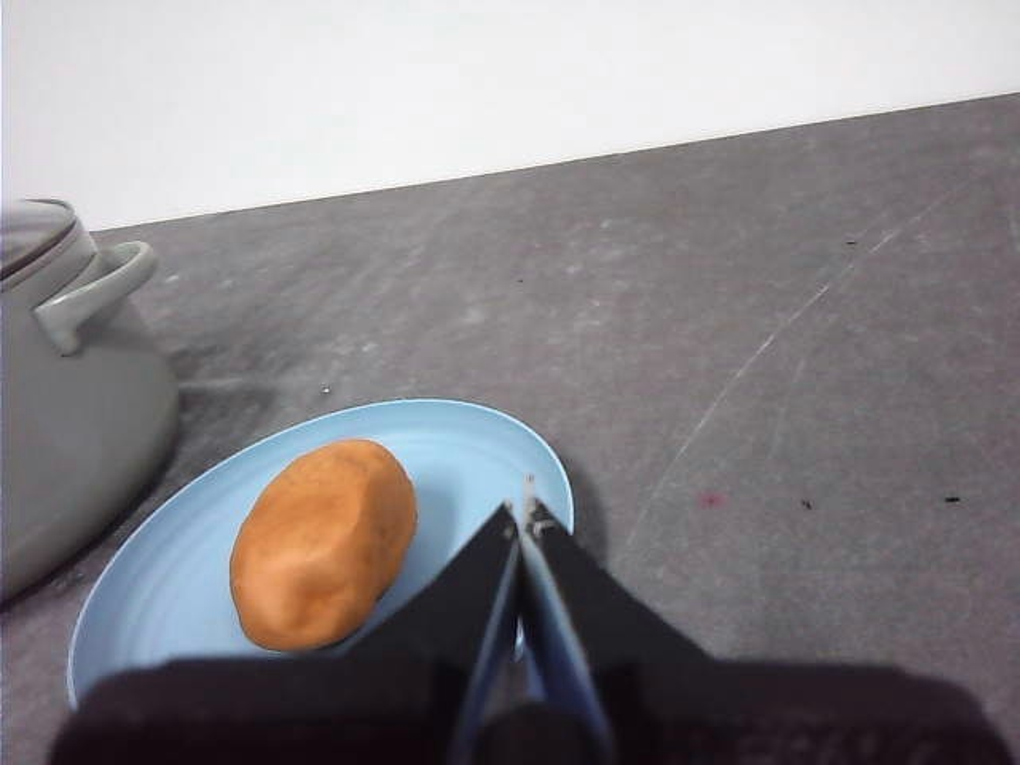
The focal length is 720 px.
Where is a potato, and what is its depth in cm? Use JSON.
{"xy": [324, 537], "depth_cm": 24.8}
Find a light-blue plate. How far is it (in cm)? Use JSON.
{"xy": [156, 606], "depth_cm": 30.1}
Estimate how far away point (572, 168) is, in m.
0.739
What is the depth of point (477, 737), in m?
0.084
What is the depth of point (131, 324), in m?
0.370
